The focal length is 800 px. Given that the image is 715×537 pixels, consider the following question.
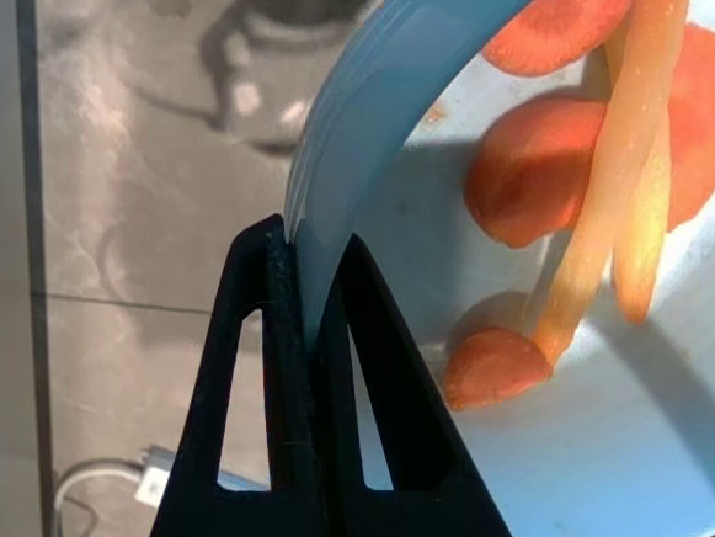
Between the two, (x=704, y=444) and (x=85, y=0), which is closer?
(x=704, y=444)

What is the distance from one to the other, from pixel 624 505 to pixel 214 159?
568 millimetres

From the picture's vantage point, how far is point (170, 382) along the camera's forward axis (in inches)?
31.31

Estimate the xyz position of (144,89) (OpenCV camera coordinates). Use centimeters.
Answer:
(-18.2, -15.1, 66.2)

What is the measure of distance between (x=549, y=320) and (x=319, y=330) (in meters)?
0.087

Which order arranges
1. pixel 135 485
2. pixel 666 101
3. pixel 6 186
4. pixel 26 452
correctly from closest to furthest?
pixel 666 101, pixel 6 186, pixel 26 452, pixel 135 485

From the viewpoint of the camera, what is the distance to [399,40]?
11.9 centimetres

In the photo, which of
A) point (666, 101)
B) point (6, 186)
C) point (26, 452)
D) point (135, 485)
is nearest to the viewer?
point (666, 101)

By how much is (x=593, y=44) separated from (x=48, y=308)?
2.258 feet

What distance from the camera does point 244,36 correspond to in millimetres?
652

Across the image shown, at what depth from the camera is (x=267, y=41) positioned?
25.78 inches

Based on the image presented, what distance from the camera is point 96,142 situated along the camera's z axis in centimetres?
67.8

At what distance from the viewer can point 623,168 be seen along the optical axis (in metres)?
0.165

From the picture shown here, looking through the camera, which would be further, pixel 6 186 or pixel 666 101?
pixel 6 186

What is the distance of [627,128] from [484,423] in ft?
0.237

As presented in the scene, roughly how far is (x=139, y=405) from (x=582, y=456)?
687 millimetres

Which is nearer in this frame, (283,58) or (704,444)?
(704,444)

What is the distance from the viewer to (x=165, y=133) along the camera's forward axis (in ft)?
2.236

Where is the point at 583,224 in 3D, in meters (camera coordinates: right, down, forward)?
(0.044, -0.009, 0.171)

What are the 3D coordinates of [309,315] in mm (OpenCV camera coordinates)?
(-7, 7, 111)

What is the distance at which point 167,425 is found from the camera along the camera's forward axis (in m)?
0.823

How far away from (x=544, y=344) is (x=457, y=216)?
3.4 cm

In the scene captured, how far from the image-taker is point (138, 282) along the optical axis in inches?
29.26
